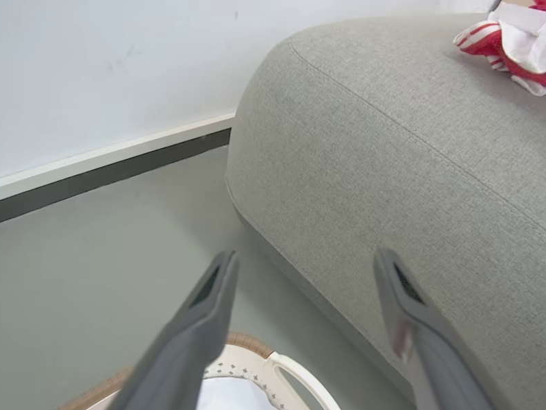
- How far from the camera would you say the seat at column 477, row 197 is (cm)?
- It's 26.2 cm away.
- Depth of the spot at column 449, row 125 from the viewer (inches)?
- The depth is 11.4 in.
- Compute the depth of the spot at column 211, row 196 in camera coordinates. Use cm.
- That's 64.5 cm.
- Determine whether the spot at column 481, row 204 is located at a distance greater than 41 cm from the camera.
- no
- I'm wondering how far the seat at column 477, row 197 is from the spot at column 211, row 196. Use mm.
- 476 mm or so.
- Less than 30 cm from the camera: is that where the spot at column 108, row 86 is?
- no
